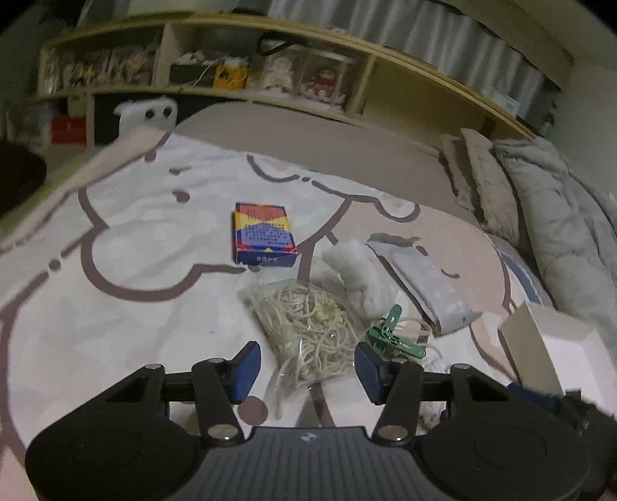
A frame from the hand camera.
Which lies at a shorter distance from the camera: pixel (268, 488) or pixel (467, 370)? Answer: pixel (268, 488)
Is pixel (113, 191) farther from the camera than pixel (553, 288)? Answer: no
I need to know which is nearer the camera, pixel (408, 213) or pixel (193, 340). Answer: pixel (193, 340)
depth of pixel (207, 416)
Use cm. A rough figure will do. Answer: 7cm
